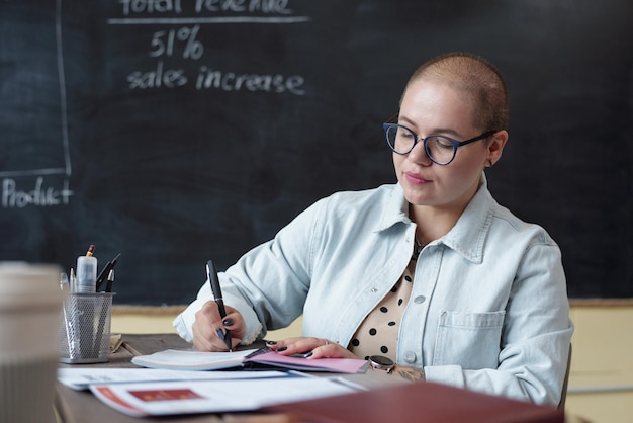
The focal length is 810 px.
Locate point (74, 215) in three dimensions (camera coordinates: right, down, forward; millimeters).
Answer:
(-787, 12, 2631)

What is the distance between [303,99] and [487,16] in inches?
33.0

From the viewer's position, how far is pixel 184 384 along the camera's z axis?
0.99m

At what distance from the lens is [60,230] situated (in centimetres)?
262

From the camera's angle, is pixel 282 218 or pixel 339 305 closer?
pixel 339 305

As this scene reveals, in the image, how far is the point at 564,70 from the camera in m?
3.24

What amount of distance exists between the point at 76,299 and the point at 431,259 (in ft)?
2.36

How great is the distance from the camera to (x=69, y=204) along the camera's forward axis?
263 centimetres

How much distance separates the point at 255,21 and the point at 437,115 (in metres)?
1.35

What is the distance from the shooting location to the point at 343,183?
115 inches

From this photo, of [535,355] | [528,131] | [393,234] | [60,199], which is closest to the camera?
[535,355]

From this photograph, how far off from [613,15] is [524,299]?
214 centimetres

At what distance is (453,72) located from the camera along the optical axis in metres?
1.69

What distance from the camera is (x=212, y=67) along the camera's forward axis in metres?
2.79

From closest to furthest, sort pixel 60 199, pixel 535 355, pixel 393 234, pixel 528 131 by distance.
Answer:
pixel 535 355 → pixel 393 234 → pixel 60 199 → pixel 528 131

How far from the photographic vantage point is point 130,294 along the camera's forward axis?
2689 mm

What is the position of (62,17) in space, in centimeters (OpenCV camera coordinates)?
(-82, -63, 262)

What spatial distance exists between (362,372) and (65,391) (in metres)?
0.43

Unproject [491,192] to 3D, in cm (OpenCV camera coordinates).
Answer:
(68, -7, 312)

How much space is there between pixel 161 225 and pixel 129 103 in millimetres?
417

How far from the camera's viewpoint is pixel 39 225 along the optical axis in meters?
2.60

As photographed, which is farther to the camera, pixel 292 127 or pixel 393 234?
pixel 292 127

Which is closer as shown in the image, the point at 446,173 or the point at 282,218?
the point at 446,173
